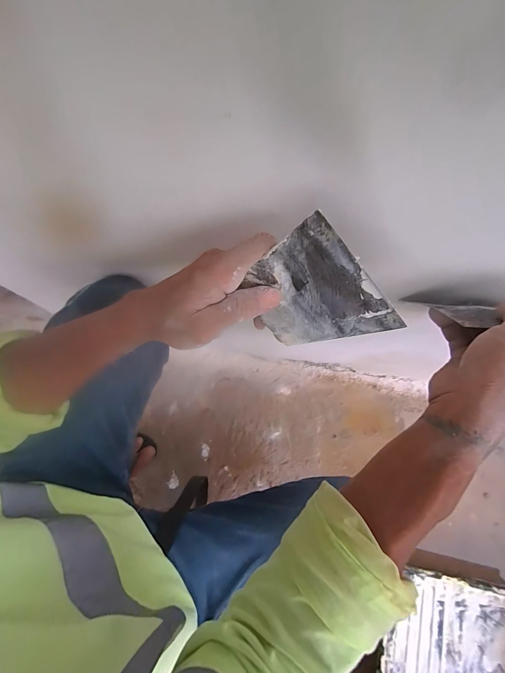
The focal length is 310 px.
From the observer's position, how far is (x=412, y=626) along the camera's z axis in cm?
61.8

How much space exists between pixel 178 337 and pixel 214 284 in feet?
0.171

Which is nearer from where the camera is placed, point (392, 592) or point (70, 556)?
point (392, 592)

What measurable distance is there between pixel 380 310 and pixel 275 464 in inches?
23.38

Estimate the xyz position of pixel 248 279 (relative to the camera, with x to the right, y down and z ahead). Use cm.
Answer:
(-0.3, -4.2, 22.8)

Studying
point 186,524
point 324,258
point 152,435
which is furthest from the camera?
point 152,435

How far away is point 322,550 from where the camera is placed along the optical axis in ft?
0.722

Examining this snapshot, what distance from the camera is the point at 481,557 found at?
0.707m

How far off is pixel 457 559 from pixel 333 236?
0.902 meters

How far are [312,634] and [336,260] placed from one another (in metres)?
0.241

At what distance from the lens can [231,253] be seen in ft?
0.686

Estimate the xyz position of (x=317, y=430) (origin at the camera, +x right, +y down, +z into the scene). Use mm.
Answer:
(156, 224, 740)

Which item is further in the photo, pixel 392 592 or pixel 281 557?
pixel 281 557

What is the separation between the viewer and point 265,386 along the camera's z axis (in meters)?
0.762

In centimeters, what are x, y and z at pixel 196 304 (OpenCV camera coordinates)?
(-3.9, -2.2, 21.8)

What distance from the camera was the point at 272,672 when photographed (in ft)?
0.646

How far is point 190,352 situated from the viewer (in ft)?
2.464

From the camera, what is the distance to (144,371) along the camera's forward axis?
382mm

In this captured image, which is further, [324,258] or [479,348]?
[479,348]

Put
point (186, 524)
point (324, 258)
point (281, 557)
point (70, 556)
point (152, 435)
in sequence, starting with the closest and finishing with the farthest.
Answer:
point (324, 258) → point (281, 557) → point (70, 556) → point (186, 524) → point (152, 435)

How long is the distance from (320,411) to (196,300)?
0.611m

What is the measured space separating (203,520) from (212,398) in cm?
31.0

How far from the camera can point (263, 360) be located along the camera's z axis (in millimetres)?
759
